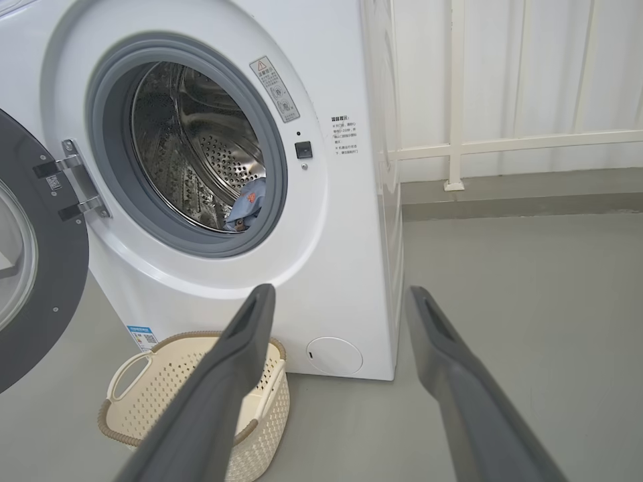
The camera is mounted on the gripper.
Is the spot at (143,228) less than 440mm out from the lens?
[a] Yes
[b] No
b
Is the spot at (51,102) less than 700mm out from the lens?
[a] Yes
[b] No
a
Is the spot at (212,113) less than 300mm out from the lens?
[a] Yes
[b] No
b
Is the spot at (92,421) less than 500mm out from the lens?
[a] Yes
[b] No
b
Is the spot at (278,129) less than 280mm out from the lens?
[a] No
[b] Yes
a
